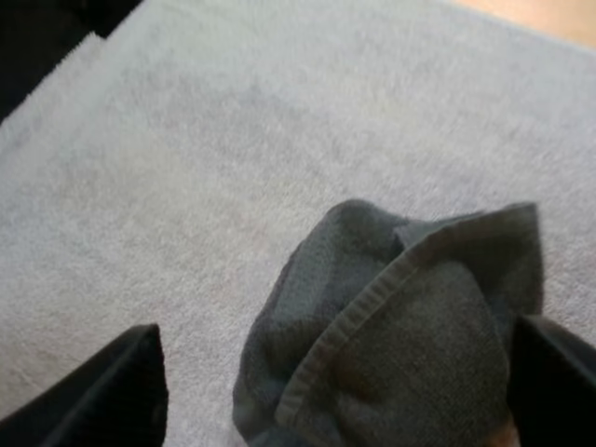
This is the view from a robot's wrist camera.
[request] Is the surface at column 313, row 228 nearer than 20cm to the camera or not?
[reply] no
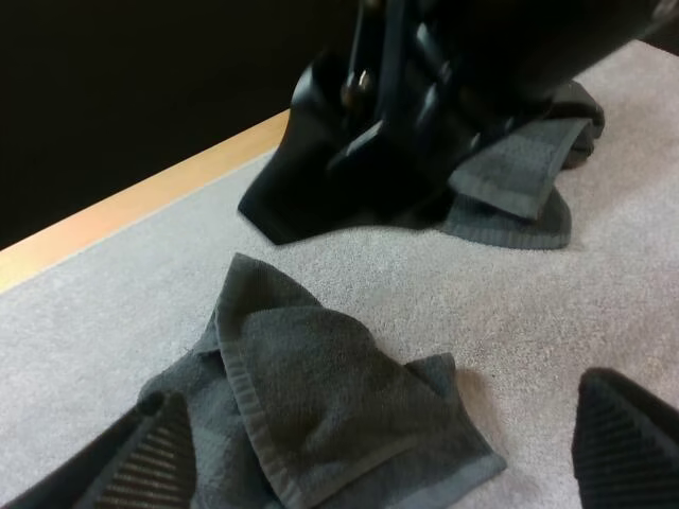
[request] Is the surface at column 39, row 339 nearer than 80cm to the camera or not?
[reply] yes
